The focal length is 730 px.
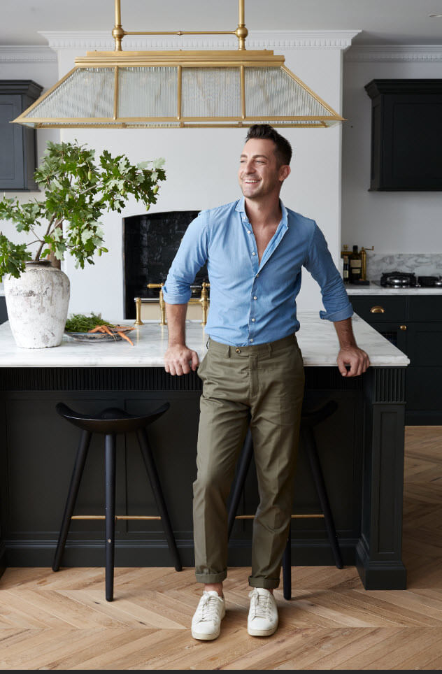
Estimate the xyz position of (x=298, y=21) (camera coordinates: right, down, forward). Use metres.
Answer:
(0.55, -2.24, 5.15)

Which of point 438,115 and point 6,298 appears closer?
point 6,298

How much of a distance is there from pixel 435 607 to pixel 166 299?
5.24 feet

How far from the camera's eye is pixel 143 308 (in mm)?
5762

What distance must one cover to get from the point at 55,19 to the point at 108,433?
137 inches

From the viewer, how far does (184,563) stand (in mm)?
3205

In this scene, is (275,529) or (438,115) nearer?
(275,529)

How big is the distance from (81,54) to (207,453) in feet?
12.9

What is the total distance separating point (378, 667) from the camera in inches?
96.1

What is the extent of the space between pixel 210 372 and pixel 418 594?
4.22 ft

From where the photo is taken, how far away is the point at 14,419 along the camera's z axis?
123 inches

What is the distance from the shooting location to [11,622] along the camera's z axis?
8.98 ft

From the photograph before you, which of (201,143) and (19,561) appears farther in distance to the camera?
(201,143)

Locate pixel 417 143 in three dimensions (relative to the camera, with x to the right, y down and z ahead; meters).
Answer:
(1.52, -1.50, 5.63)

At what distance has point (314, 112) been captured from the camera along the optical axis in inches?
112

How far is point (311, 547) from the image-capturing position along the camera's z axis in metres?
3.21

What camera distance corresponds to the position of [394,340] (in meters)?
5.54

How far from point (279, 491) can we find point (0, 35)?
14.7ft

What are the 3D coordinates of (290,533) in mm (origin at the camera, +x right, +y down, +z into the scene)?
(284, 802, 2971)

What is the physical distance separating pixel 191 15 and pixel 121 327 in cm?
281

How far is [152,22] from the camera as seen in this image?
517 centimetres
